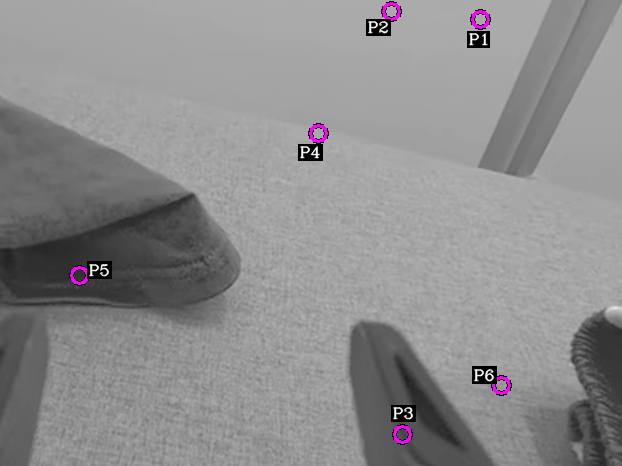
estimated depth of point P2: 30 in
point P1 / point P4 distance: 13 in
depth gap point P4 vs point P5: 9 in
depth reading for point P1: 30 in
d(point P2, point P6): 21 in
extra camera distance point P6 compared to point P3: 8 in
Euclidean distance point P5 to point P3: 8 in
